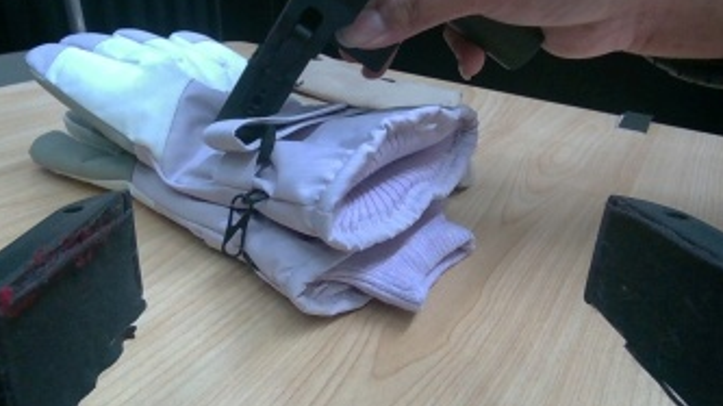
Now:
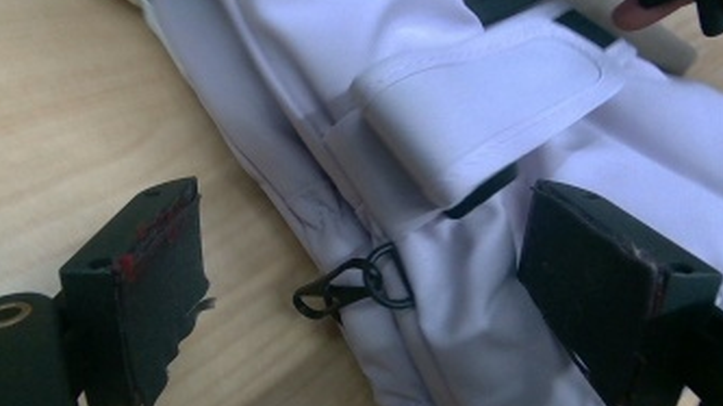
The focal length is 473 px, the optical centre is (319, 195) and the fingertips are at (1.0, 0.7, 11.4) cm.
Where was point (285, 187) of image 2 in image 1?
[212, 221]
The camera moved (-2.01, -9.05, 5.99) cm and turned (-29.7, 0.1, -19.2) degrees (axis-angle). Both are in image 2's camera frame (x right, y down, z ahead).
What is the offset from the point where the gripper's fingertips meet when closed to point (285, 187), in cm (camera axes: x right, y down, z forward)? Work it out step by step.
Match in image 1: (212, 221)
Lens distortion: small
With the camera's turn undone = (212, 221) rotated by (29.7, -0.1, 19.2) degrees = (239, -81)
Parallax in y = -81 - 187 = -268 px
Pixels from centre = -81 - 195 = -276 px
Depth = (focal length × move down - pixels from centre × move ahead) / parallax = (473 × (-9.05) - (-276) × 5.99) / (-268) = (-4280.65 - (-1653.24)) / (-268) = -2627.41 / (-268) = 9.8 cm
Right of the camera = (x - centre x) × depth / focal length = (285 - 319) × 9.8 / 473 = -0.7 cm
Down from the camera = (y - centre y) × depth / focal length = (187 - 195) × 9.8 / 473 = -0.2 cm
Offset = (right, down, depth) - fingertips = (-0.7, -0.2, 9.8) - (1.0, 0.7, 11.4) = (-1.7, -0.9, -1.6) cm
Between the fingers? maybe
